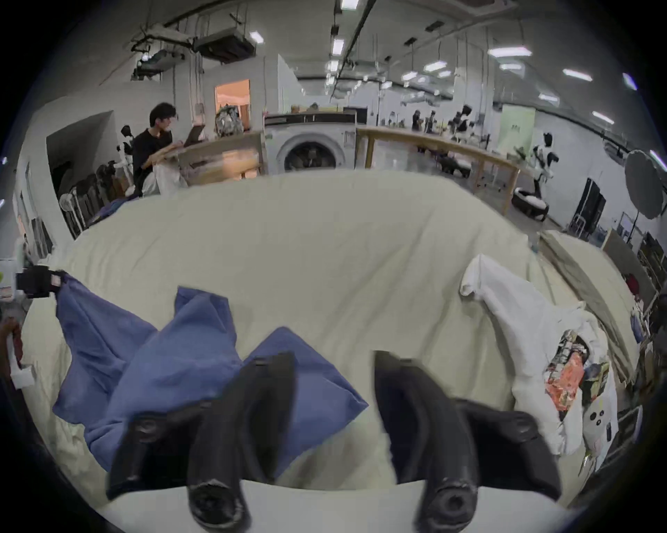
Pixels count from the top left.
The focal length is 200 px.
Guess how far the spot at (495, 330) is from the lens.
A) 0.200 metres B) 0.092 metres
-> A)
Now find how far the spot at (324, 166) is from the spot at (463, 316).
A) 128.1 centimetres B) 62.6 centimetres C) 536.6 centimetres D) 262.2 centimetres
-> A)
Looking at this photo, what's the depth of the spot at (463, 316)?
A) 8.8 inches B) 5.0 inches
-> A)
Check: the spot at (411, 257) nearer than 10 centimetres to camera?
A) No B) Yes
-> A)
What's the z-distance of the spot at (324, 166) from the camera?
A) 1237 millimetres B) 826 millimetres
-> A)
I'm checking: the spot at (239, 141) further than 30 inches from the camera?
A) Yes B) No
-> A)
